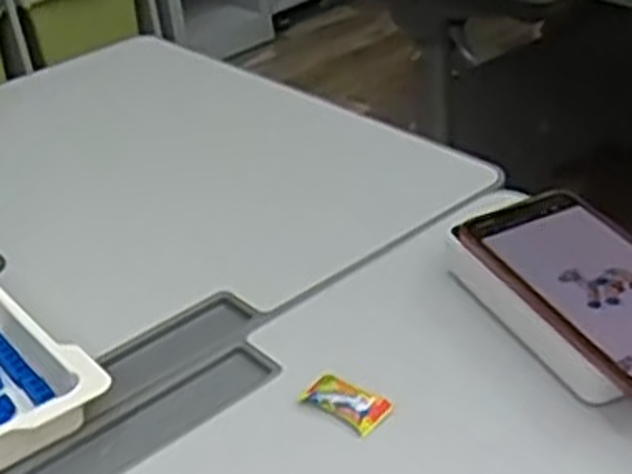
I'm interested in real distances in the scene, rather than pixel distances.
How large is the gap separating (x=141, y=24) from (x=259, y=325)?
6.455ft

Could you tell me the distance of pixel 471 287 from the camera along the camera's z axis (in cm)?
57.1

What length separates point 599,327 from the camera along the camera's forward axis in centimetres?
47.7

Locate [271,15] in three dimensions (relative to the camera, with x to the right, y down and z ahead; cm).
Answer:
(-11.9, -59.4, 267.2)

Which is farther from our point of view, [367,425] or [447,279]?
[447,279]

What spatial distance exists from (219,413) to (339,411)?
6.7cm

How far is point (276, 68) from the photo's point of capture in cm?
270.5

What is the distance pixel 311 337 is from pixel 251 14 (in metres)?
2.186

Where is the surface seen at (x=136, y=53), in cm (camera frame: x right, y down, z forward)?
(-15.7, -16.0, 87.4)

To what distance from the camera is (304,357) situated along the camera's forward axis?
544 mm

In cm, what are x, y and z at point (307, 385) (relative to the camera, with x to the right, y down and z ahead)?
(-0.4, 8.0, 52.8)

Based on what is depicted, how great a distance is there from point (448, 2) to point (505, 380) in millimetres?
758

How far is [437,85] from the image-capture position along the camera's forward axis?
1.292 meters

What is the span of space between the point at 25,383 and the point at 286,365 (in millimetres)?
144

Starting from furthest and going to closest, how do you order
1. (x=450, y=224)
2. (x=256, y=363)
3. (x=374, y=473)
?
1. (x=450, y=224)
2. (x=256, y=363)
3. (x=374, y=473)

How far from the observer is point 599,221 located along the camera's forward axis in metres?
0.546

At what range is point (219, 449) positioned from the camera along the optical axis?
1.615 ft

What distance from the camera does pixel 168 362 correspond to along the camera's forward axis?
1.864 ft

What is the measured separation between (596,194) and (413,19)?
0.786 m

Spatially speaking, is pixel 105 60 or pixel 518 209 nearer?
pixel 518 209

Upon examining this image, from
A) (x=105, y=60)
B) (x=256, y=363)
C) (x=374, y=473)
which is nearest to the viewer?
(x=374, y=473)

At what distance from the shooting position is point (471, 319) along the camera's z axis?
21.96 inches

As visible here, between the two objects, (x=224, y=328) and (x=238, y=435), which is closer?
(x=238, y=435)
